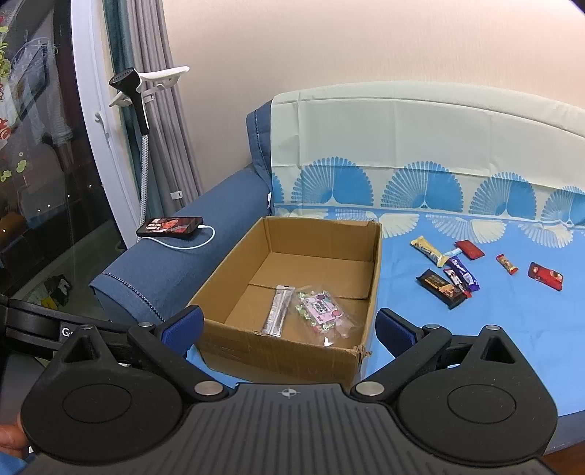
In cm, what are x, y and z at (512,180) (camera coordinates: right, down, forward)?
(70.8, -20.4, 64.5)

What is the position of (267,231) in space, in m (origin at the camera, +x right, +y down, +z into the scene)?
(-0.057, -0.031, 0.673)

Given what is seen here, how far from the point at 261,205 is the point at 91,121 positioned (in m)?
0.896

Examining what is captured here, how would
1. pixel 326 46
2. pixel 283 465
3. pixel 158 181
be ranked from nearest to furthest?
pixel 283 465, pixel 326 46, pixel 158 181

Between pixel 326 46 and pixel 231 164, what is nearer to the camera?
pixel 326 46

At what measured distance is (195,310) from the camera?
0.403ft

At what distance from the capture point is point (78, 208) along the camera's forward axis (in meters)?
1.126

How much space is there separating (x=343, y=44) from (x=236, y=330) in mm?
949

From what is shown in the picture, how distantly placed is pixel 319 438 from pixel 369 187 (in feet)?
2.792

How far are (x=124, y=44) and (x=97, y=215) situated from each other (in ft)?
2.717

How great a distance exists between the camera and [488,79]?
62.2cm

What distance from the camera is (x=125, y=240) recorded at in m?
1.168

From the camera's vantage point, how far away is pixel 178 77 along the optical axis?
732mm

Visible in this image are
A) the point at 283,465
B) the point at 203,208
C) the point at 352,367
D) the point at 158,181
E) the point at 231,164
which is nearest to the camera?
the point at 283,465

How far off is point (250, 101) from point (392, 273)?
0.855m

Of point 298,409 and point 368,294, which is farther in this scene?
point 368,294

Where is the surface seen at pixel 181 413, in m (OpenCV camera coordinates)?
(-0.023, 0.036, 0.046)

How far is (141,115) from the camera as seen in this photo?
0.775 metres

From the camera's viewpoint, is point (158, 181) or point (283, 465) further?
point (158, 181)

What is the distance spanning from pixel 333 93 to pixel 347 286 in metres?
0.598

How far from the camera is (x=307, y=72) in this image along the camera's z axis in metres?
0.863

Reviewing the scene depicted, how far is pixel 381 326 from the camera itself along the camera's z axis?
4.88 inches

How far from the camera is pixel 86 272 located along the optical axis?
1292 mm
